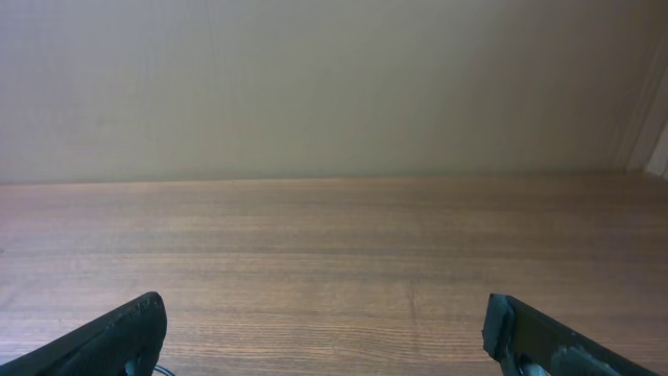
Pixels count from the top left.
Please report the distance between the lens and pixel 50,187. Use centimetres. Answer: 65.1 cm.
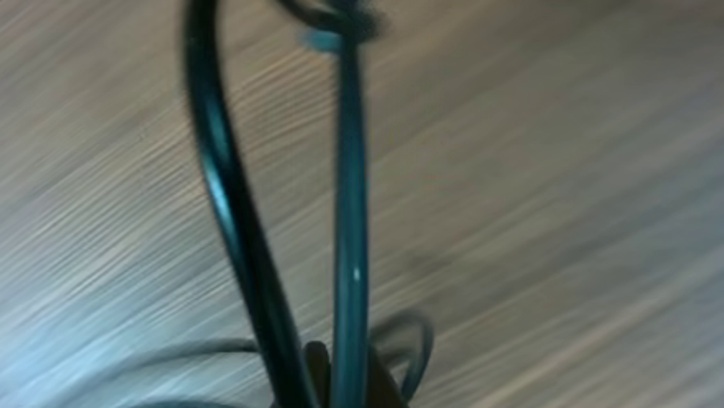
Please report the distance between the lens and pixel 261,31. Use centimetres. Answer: 22.4 cm.
